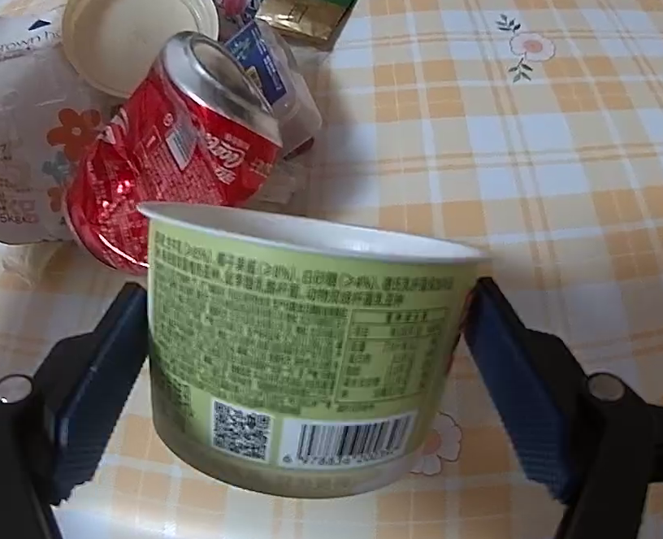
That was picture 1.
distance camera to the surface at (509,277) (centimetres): 21
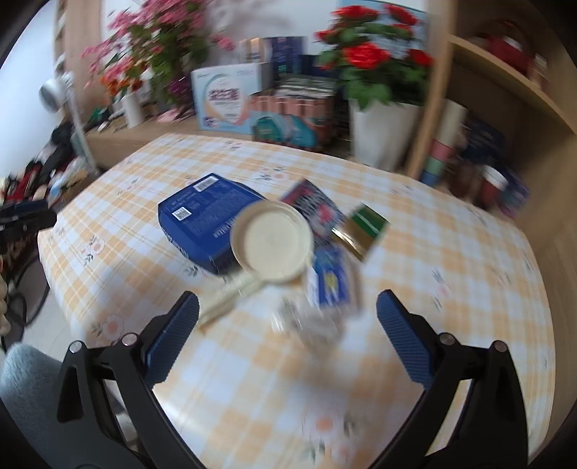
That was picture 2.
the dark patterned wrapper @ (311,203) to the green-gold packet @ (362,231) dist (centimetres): 8
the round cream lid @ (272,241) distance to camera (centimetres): 26
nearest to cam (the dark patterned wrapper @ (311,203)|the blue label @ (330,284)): blue label
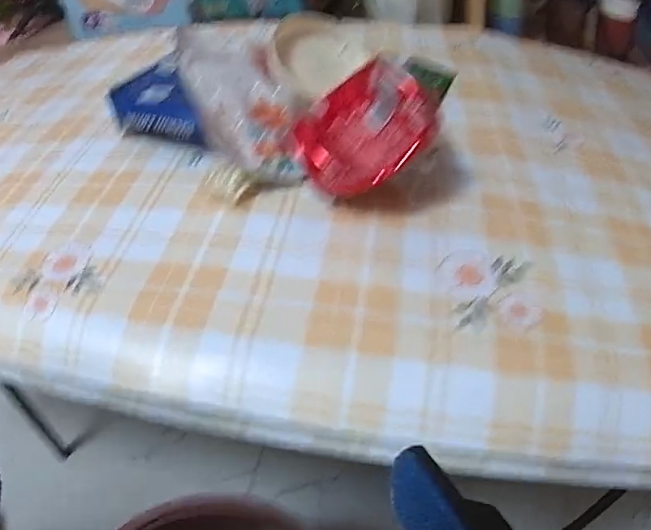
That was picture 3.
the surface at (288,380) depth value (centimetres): 26
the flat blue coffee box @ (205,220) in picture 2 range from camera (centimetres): 28
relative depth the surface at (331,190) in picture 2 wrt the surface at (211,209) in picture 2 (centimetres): 10
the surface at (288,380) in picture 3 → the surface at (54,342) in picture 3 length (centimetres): 15
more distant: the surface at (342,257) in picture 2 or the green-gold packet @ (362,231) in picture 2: green-gold packet @ (362,231) in picture 2
